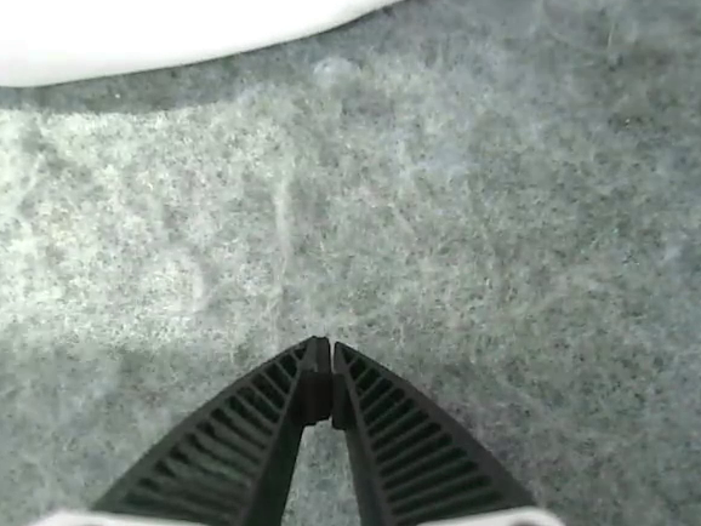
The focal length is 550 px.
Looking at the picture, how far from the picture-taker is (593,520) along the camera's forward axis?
12.9cm

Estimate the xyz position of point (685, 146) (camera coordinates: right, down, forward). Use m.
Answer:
(0.085, -0.030, 0.136)

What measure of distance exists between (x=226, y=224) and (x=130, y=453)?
0.062 metres

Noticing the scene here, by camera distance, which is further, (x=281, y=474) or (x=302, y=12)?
(x=302, y=12)

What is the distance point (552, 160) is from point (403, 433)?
81 mm

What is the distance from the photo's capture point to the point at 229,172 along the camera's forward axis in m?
0.144

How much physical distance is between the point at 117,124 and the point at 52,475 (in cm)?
9.1

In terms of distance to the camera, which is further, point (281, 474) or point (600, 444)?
point (600, 444)

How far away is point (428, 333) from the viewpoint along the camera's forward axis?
136 millimetres

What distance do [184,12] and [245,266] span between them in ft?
0.208

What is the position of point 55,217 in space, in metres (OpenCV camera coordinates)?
(-0.077, -0.012, 0.146)

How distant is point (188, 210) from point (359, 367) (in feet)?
0.203

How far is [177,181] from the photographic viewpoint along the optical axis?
0.145 meters

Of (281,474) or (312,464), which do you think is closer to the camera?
(281,474)

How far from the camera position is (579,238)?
13.6 centimetres

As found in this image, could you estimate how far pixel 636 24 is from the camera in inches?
5.52

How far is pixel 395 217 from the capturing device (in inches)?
5.51

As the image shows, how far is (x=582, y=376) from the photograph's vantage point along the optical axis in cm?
13.3

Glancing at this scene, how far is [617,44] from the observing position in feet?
0.460

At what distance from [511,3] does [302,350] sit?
105 millimetres

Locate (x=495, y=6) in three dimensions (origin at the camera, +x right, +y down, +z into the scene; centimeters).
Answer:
(3.8, -6.7, 14.4)
